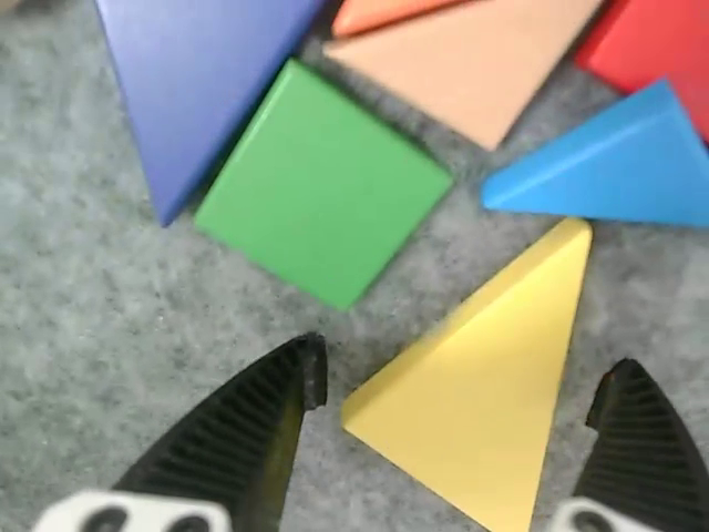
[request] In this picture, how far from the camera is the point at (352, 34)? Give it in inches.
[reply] About 3.4 in
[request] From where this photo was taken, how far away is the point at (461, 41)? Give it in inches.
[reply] About 3.2 in
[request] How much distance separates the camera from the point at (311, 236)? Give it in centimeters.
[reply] About 9.8 cm
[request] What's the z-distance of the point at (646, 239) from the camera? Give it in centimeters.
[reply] About 10.7 cm
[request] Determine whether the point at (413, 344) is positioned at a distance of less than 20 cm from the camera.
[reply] Yep
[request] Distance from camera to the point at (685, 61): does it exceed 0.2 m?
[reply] Nope
